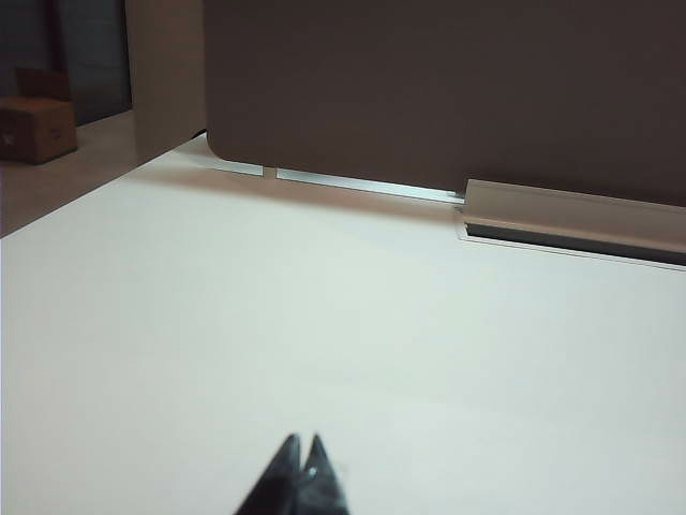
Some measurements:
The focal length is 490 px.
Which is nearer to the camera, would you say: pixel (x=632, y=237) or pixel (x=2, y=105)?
pixel (x=632, y=237)
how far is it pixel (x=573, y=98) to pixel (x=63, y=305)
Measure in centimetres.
about 67.6 cm
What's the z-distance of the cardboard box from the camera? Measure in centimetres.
about 250.0 cm
